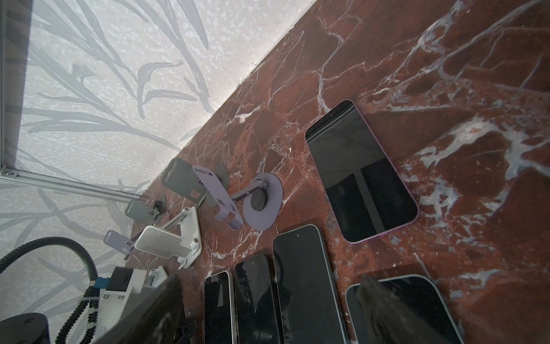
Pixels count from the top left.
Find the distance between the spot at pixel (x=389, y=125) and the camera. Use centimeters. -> 20.4 cm.
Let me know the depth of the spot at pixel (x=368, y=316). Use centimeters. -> It's about 8.6 cm away.
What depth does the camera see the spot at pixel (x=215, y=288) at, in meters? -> About 0.309 m.
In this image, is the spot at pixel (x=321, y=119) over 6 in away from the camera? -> yes
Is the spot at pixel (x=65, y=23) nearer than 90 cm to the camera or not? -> yes
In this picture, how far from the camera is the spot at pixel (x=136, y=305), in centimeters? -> 28.4 cm.
